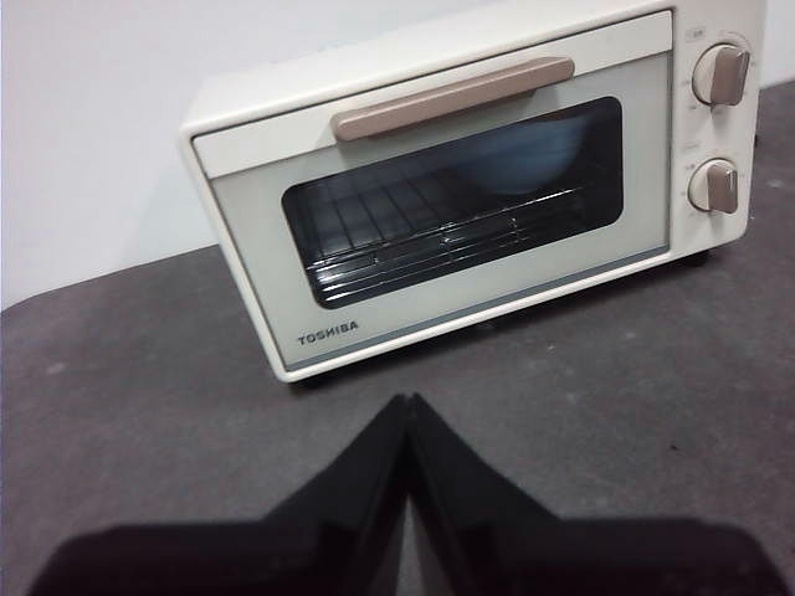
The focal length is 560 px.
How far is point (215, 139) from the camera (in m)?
0.313
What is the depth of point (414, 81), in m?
0.313
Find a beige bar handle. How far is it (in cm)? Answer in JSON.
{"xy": [352, 124], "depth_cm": 30.5}
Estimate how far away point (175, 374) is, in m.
0.491
